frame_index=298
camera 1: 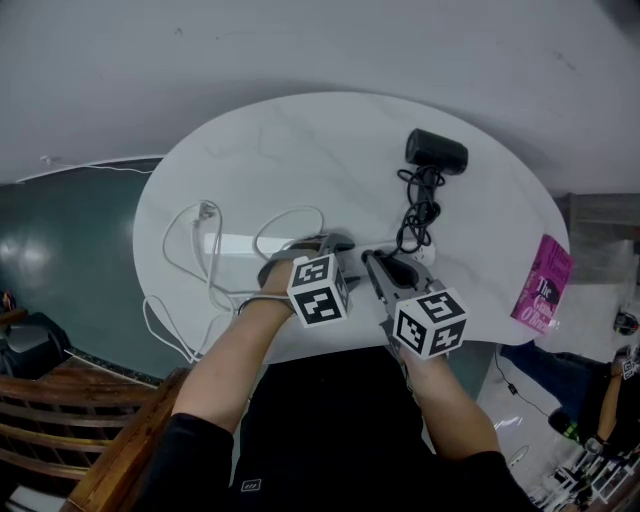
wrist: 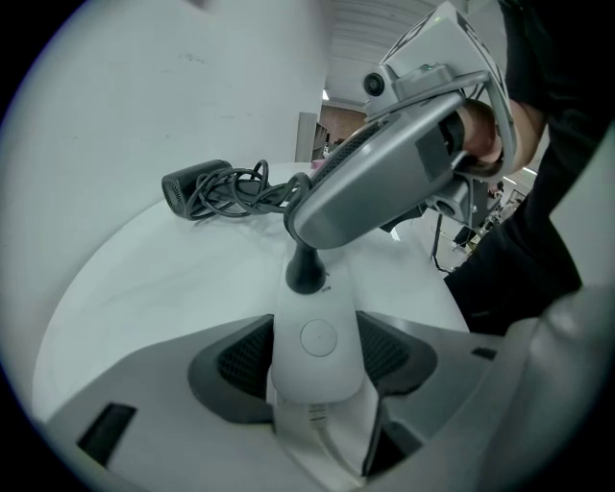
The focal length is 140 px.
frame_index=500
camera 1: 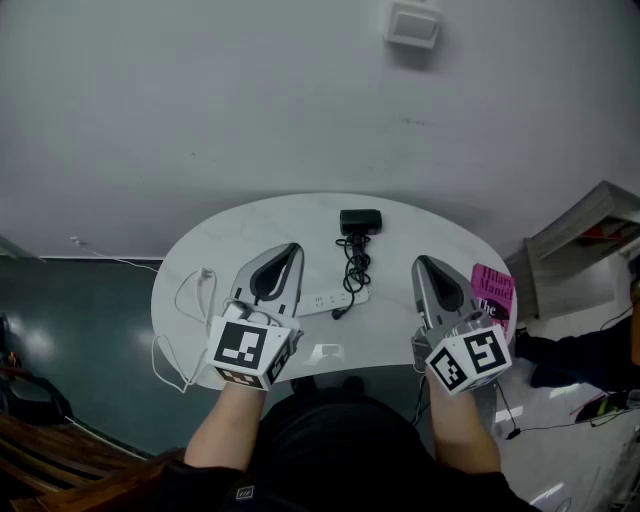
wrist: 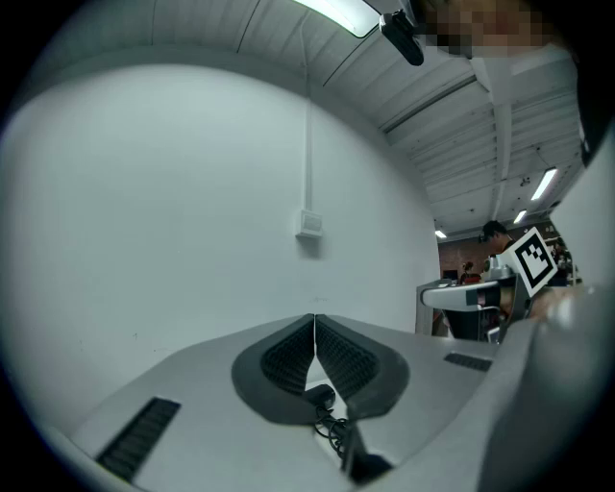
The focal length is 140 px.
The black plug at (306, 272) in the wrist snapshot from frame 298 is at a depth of 11.9 centimeters.
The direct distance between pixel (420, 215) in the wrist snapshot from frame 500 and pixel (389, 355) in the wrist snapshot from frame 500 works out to 169.3 centimeters.
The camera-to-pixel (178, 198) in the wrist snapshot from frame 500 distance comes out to 31.4 centimeters.
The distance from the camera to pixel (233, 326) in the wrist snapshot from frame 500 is 34.5 centimeters.
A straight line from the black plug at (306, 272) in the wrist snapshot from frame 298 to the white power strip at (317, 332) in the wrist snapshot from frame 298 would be 4.9 centimeters long.
